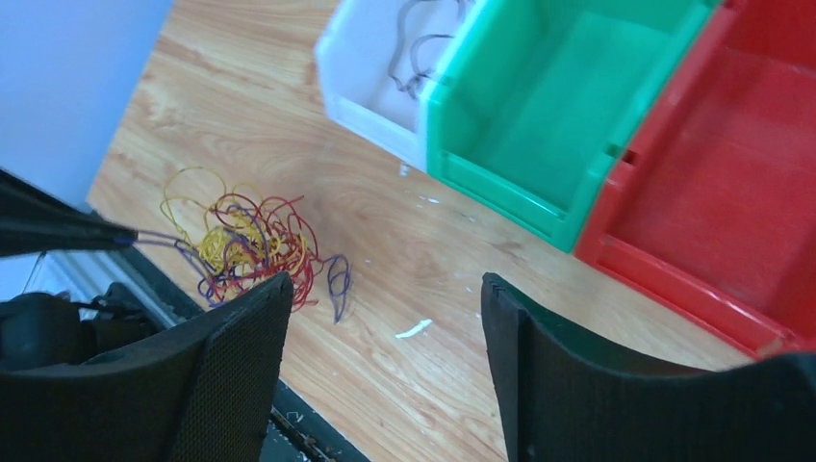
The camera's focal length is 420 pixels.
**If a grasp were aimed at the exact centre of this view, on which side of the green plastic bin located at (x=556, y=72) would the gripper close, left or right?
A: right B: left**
B

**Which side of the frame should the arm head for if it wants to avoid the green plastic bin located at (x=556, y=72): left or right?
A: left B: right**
A

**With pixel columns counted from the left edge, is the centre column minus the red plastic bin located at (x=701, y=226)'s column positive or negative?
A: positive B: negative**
B

